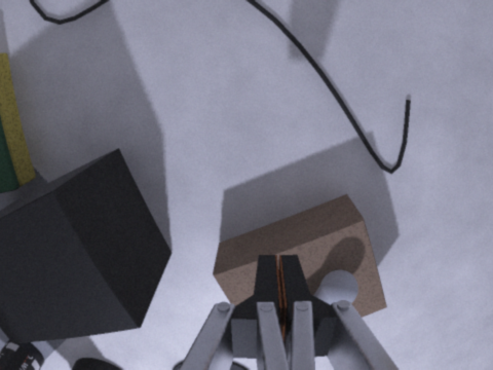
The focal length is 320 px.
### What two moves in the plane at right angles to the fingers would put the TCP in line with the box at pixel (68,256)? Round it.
left: 4 in, up: 0 in

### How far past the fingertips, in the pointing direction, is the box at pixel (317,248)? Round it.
2 in

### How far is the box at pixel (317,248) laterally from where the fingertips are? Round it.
right: 1 in

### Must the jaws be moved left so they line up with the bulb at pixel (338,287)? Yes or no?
no

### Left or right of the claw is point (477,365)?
right

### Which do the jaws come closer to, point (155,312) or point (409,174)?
point (409,174)

